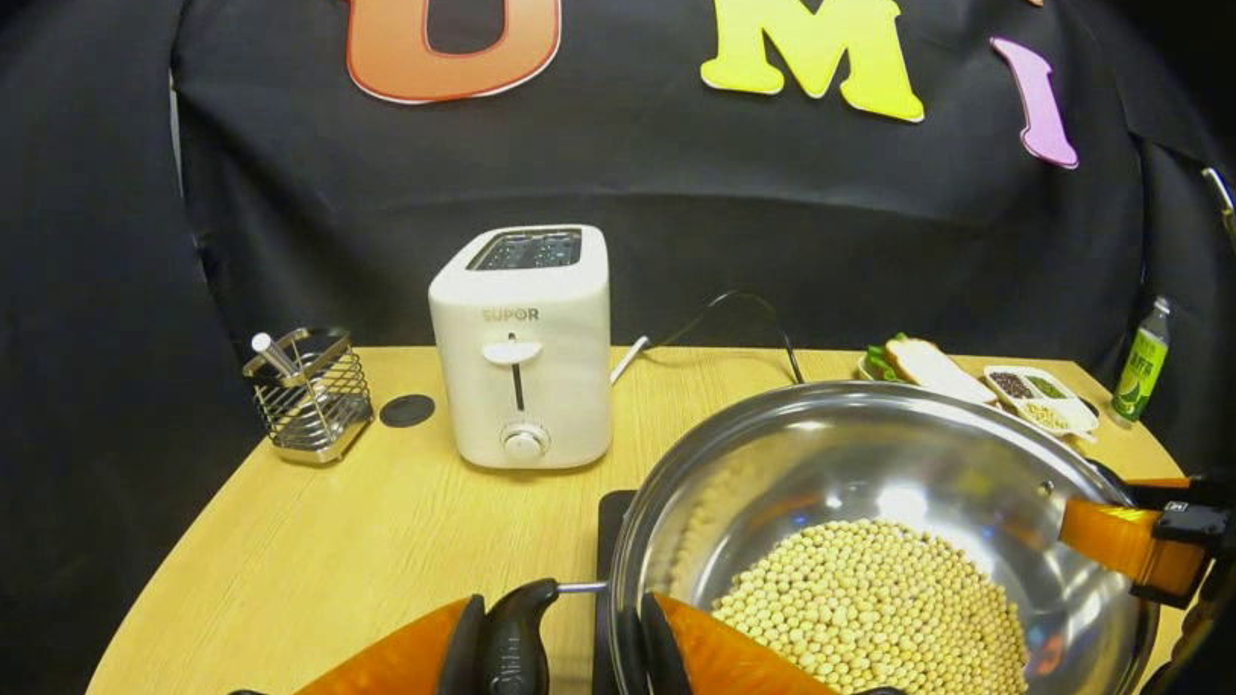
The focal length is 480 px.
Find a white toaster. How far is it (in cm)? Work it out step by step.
Position in the image: (517, 298)
Endpoints: (439, 349), (609, 345)
Apparent size = sqrt((609 - 439)^2 + (349 - 345)^2) = 170 px
Physical size: about 10.6 cm
Distance = focal length * physical size / apparent size = 480 * 10.6 / 170 = 29.9 cm
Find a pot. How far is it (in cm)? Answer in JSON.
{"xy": [841, 449], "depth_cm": 21.9}
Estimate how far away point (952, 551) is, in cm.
19.2
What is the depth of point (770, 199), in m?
0.522
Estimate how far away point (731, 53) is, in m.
0.428
